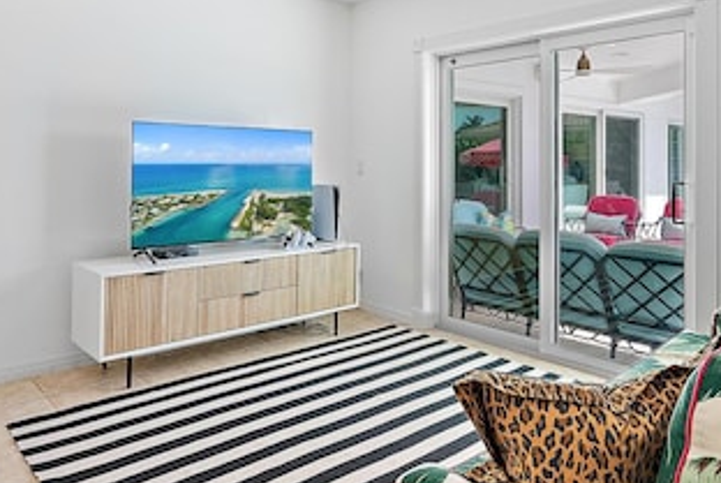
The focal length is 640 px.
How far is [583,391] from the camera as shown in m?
1.05

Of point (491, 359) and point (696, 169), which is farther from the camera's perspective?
point (491, 359)

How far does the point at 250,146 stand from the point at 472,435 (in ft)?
7.06

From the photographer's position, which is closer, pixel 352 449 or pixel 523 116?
pixel 352 449

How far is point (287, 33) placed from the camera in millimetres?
4541

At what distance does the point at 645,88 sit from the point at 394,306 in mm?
2329

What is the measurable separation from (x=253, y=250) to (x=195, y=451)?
1607mm

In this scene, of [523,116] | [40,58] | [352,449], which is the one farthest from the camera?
[523,116]

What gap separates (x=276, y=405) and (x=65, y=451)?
940 millimetres

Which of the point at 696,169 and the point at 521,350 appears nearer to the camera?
the point at 696,169

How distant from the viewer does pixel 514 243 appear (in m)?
4.26

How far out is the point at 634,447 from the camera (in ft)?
3.29

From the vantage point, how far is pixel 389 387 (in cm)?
353

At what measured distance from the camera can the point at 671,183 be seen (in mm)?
3521

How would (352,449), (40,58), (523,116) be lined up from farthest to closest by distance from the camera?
(523,116) > (40,58) > (352,449)

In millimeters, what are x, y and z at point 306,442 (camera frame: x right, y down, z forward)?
(-232, 837, 2874)

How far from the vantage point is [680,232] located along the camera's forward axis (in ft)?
11.4

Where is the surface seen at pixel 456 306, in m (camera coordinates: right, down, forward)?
(0.69, 0.44, 4.74)

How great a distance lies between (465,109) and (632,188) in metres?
1.29

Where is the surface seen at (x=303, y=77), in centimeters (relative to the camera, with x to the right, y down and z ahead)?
(-42, -124, 469)

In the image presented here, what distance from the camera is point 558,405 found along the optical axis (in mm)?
1033

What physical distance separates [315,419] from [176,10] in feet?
8.61

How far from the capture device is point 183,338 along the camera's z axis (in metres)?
3.64
